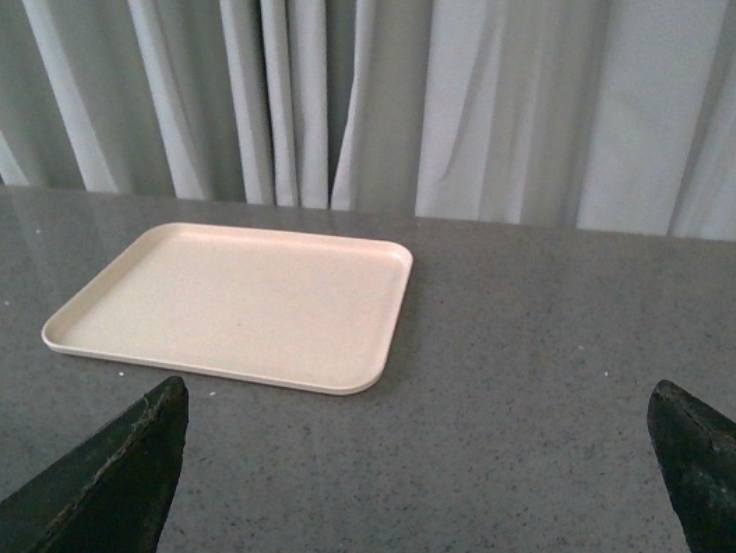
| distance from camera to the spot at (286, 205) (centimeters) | 72 |
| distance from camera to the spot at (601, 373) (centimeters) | 45 |
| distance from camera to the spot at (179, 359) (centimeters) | 47 |
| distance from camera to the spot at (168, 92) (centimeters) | 66 |
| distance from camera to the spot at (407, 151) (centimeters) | 66 |
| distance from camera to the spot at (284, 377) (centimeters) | 45 |
